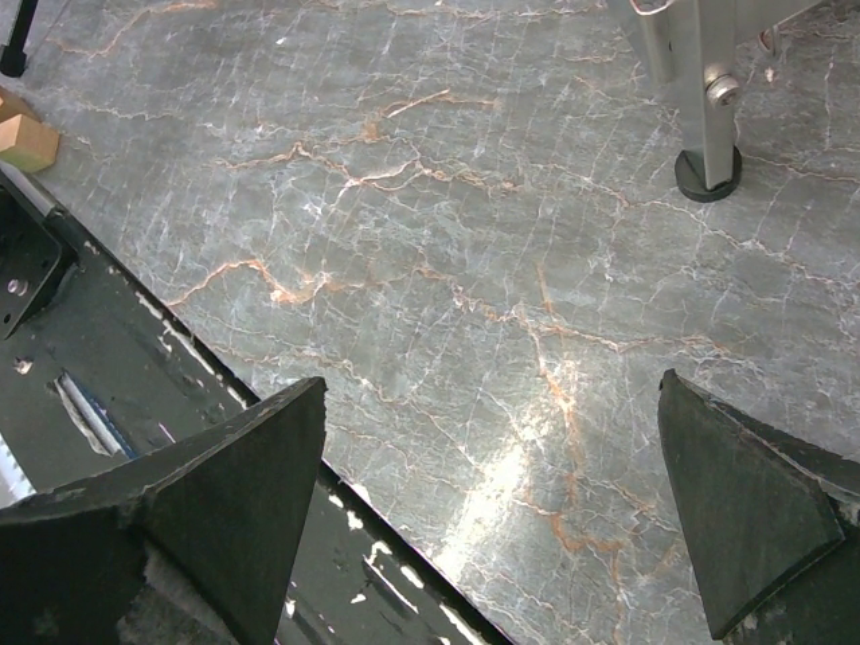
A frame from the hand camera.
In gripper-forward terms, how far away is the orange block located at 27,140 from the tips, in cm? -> 25.8 centimeters
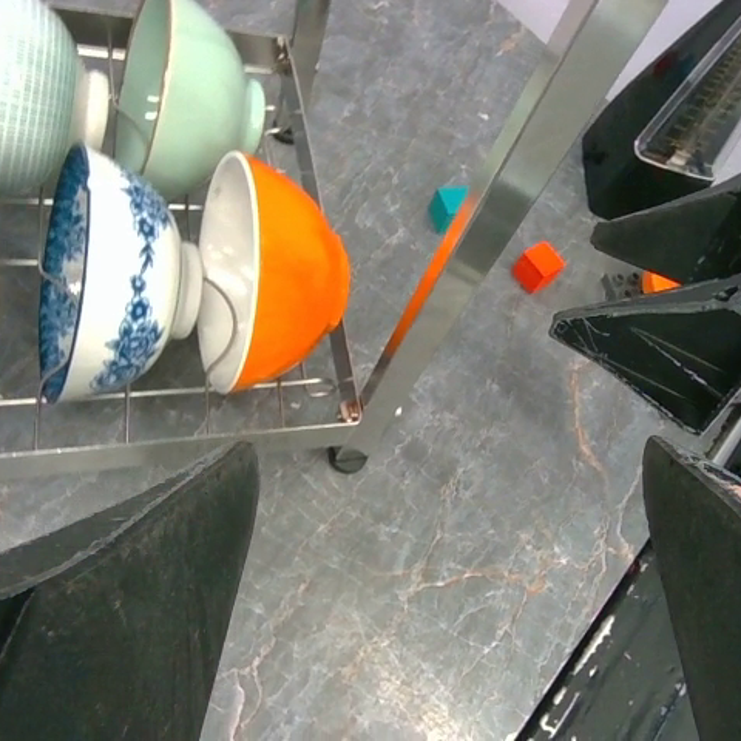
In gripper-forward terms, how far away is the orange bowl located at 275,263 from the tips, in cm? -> 13.8 centimeters
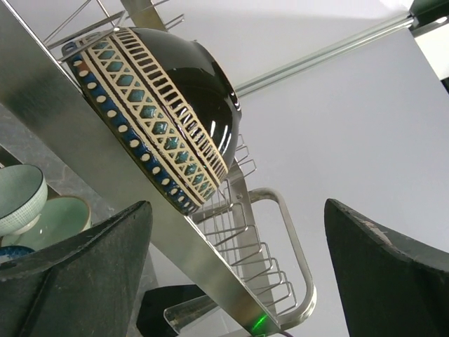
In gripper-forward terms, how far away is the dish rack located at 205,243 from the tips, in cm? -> 0.8 centimeters
